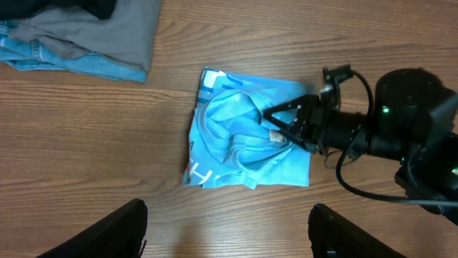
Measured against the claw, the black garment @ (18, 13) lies left.
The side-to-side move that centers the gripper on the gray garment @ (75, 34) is 21.9 centimetres to the left.
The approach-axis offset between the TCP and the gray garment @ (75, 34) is 28.1 centimetres.
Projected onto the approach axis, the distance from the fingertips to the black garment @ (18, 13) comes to 24.8 centimetres.
